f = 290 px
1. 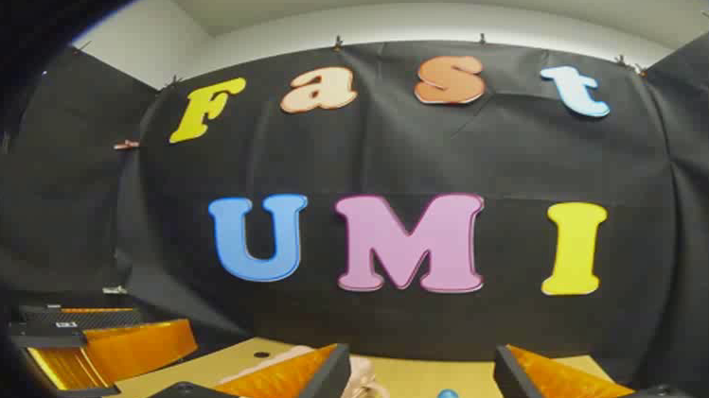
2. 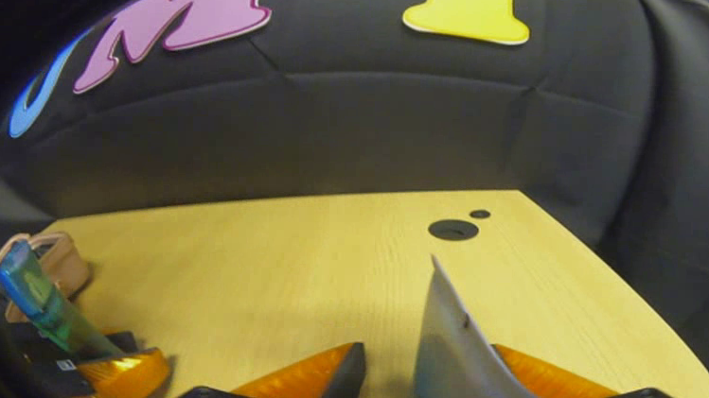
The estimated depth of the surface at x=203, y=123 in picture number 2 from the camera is 388 millimeters.
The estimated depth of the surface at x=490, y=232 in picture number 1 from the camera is 605 millimeters.
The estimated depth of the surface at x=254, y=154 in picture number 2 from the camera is 426 millimeters.
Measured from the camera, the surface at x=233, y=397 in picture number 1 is 66 millimeters away.
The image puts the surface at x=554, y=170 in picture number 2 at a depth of 398 millimeters.
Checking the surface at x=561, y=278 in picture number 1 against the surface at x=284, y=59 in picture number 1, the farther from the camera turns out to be the surface at x=284, y=59 in picture number 1.
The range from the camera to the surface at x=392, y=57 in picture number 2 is 324 millimeters.
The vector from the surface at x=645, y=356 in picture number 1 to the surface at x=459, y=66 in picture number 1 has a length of 1214 millimeters.
